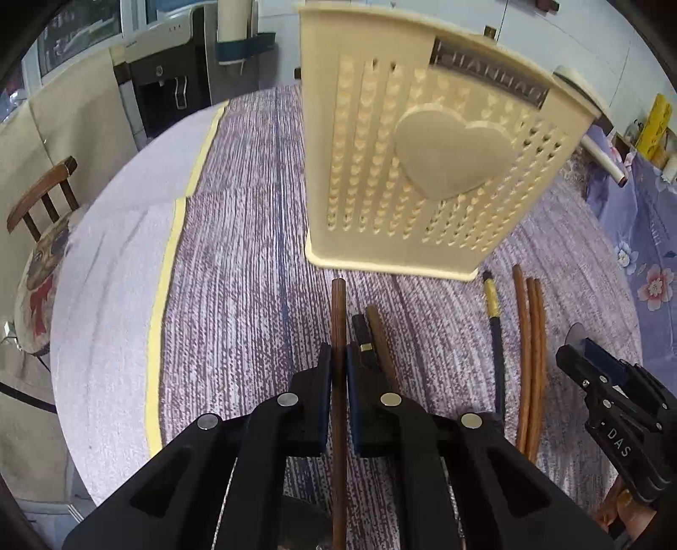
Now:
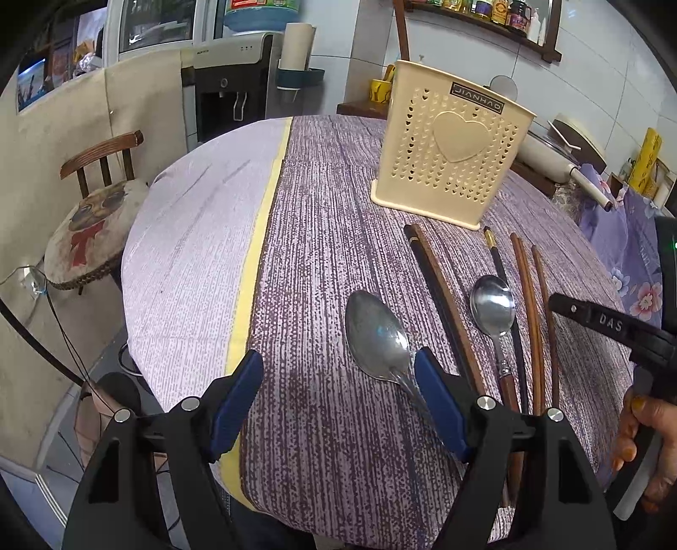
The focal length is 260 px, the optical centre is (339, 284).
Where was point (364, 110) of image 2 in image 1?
hidden
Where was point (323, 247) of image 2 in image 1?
[228, 385]
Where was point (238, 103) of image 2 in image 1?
[178, 89]
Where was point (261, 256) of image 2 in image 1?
[160, 407]
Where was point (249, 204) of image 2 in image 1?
[143, 299]
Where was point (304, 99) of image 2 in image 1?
[258, 66]
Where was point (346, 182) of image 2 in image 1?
[272, 221]
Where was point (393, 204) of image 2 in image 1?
[339, 263]
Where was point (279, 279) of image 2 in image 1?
hidden
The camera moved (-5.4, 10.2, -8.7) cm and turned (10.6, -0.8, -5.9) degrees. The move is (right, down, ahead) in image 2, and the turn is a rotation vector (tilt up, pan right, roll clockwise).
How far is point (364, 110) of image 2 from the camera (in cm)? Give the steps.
Same point in image 1: hidden, so can't triangulate
Depth by eye ≈ 70.6 cm
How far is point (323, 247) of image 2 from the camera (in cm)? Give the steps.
Same point in image 1: (228, 385)
Lens distortion: too large to triangulate
Depth by eye ≈ 20.4 cm
